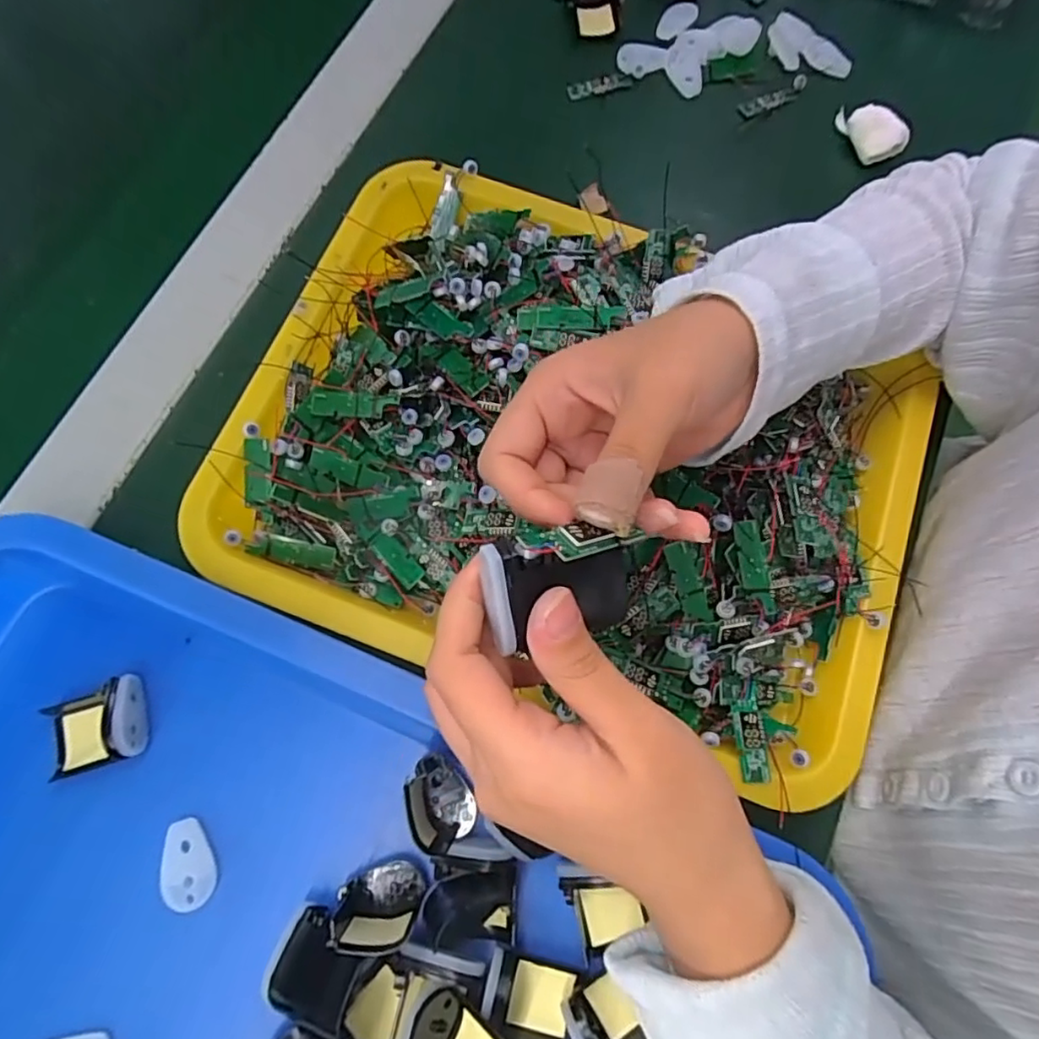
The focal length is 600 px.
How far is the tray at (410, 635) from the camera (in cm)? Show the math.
Edges: (250, 374), (889, 632)
Real size ≈ 34.6 cm
Size in pixels = √((889 - 250)² + (632 - 374)²) = 689 px
Depth = focal length × real size / size in pixels = 600 × 34.6 / 689 = 30.1 cm
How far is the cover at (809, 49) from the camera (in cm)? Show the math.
Edges: (771, 23), (845, 79)
Real size ≈ 6.4 cm
Size in pixels = √((845 - 771)² + (79 - 23)²) = 93 px
Depth = focal length × real size / size in pixels = 600 × 6.4 / 93 = 41.3 cm
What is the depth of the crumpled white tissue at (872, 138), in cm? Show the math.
Edges: (837, 131), (910, 131)
Real size ≈ 4.8 cm
Size in pixels = 910 - 837 = 73 px
Depth = focal length × real size / size in pixels = 600 × 4.8 / 73 = 39.5 cm
